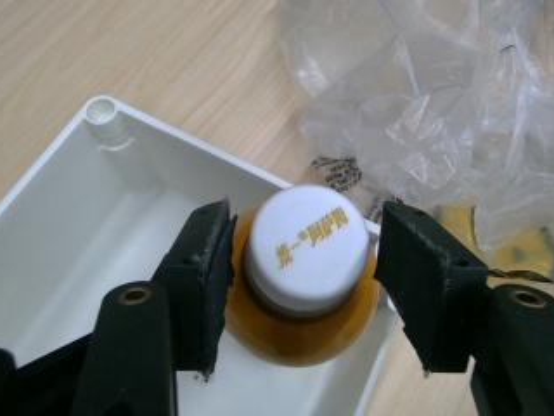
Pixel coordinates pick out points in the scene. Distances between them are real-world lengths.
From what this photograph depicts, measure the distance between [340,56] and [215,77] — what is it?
11.2cm

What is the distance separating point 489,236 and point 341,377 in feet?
0.396

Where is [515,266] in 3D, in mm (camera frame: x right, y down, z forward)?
(164, 40, 259)

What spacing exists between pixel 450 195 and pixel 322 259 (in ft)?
0.471

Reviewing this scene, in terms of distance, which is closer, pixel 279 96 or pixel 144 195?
pixel 144 195

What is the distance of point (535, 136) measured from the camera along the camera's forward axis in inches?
8.97

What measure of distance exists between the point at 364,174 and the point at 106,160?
15.9 cm

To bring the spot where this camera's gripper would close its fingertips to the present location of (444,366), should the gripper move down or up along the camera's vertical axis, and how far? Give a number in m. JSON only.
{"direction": "down", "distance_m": 0.026}

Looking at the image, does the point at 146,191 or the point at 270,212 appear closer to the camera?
the point at 270,212

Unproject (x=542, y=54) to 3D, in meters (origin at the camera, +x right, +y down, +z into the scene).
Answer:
(0.236, -0.136, 0.333)

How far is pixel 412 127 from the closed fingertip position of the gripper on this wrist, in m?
0.115

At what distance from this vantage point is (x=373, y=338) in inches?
8.71

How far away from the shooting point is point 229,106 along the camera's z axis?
305mm

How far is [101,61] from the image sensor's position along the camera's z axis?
31.7 cm

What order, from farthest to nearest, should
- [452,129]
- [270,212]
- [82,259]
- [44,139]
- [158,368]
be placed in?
[44,139] → [82,259] → [452,129] → [270,212] → [158,368]

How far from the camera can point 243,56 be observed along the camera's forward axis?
0.324m

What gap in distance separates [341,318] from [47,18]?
37.9 cm

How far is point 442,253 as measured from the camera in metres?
0.076

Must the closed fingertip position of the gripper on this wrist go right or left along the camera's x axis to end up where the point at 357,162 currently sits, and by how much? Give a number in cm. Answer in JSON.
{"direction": "right", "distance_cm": 4.0}

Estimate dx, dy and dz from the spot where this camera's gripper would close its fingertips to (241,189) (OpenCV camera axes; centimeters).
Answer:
(-2.9, -1.8, 10.5)

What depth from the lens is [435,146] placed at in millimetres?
199

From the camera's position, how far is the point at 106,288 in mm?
249

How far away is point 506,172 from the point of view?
0.220m

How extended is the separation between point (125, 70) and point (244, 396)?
269mm

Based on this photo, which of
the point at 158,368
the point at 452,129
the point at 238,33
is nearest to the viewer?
the point at 158,368

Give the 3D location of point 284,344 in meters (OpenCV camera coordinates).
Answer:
(0.002, 0.037, 0.103)

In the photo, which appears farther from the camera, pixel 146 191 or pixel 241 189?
pixel 146 191
